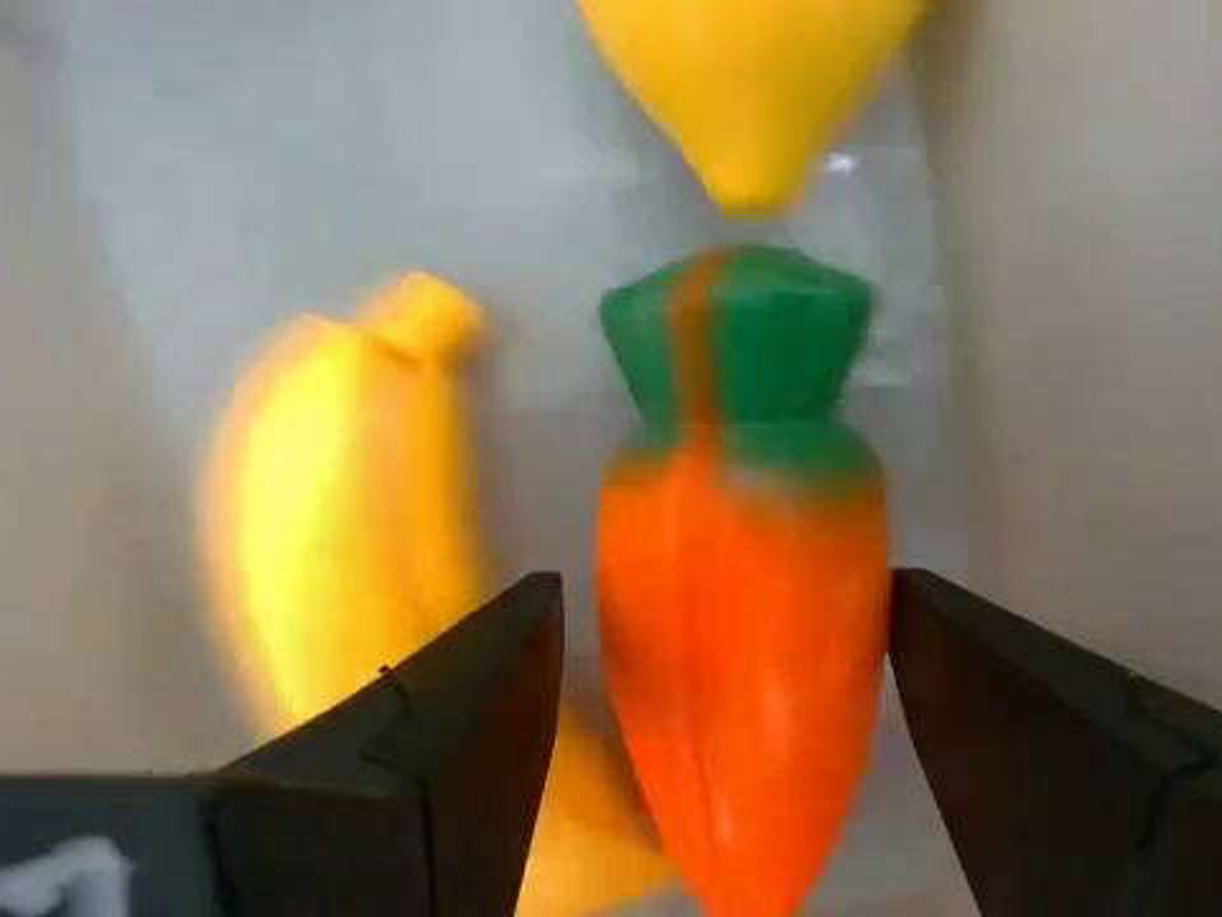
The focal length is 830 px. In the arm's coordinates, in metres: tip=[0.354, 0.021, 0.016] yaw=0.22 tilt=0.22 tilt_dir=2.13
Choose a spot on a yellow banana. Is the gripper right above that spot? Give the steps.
Yellow banana: at (350, 571)
Going straight down, the gripper lands at: (724, 599)
Offset right in the image ≈ -0.046 m
Offset up in the image ≈ 0.006 m
Image right, in the arm's axes = (cos(yaw), sin(yaw)) = (cos(0.22), sin(0.22)) = (0.976, 0.218)
Image up, in the arm's axes = (-sin(yaw), cos(yaw)) = (-0.218, 0.976)
Move = offset right · image right + offset up · image up = -0.046 · (0.976, 0.218) + 0.006 · (-0.218, 0.976) = (-0.046, -0.004) m
Goal = tip + move = (0.354, 0.021) + (-0.046, -0.004) = (0.308, 0.017) m
Distance to move = √((-0.046)² + (-0.004)²) = 0.046 m
Lined up (within 0.02 m)? 0.046 ≥ 0.02, so no
